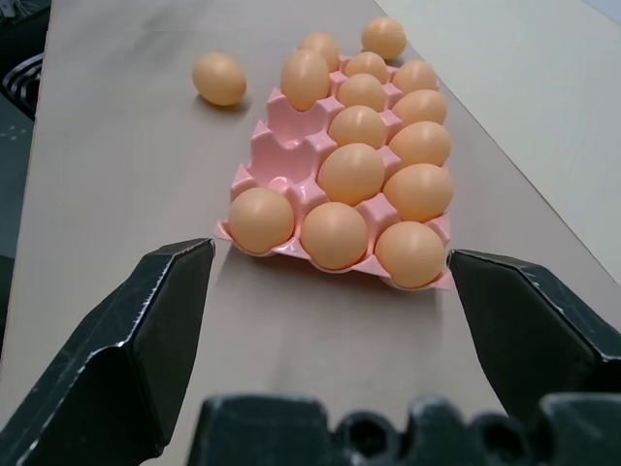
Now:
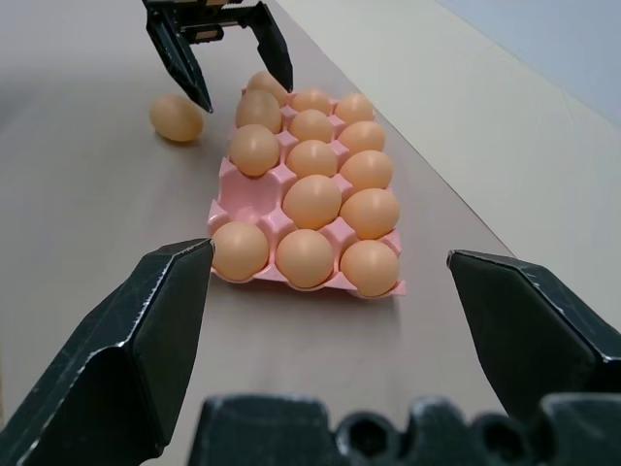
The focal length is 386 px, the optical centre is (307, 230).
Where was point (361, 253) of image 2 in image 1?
[400, 236]
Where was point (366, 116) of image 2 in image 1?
[427, 86]
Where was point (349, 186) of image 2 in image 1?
[397, 160]
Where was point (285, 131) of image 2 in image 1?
[332, 97]
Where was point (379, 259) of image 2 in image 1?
[421, 245]
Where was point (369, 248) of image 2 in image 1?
[410, 230]
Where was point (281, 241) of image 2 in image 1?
[309, 213]
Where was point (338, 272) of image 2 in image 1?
[371, 255]
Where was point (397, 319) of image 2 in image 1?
[437, 317]
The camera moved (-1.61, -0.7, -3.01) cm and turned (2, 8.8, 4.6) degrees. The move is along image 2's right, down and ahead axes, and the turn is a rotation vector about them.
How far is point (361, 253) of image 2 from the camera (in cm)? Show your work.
In image 1: (400, 236)
Lens distortion: small
Without the rotation = (400, 236) rotated by (-2, -8.8, -4.6) degrees = (340, 244)
Parallax in x = 340 - 361 = -21 px
Pixels from centre = 340 - 307 = 33 px
Depth = (focal length * move right - pixels from centre * move ahead) / parallax = (386 * (-1.61) - 33 * (-3.01)) / (-21) = (-621.46 - (-99.33)) / (-21) = -522.13 / (-21) = 24.9 cm
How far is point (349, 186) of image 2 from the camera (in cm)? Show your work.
In image 1: (397, 160)
Lens distortion: small
Without the rotation = (397, 160) rotated by (-2, -8.8, -4.6) degrees = (331, 171)
Parallax in x = 331 - 349 = -18 px
Pixels from centre = 331 - 307 = 24 px
Depth = (focal length * move right - pixels from centre * move ahead) / parallax = (386 * (-1.61) - 24 * (-3.01)) / (-18) = (-621.46 - (-72.24)) / (-18) = -549.22 / (-18) = 30.5 cm
